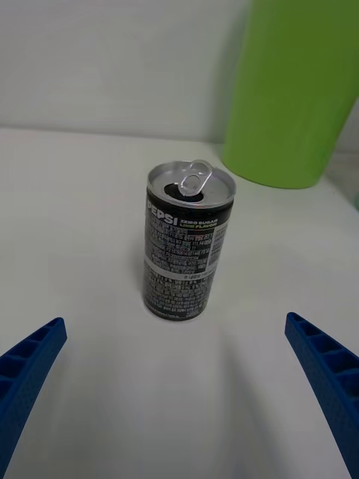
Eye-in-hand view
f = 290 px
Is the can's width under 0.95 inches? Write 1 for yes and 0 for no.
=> 0
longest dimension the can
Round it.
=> 4 inches
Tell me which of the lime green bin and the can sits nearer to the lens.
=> the can
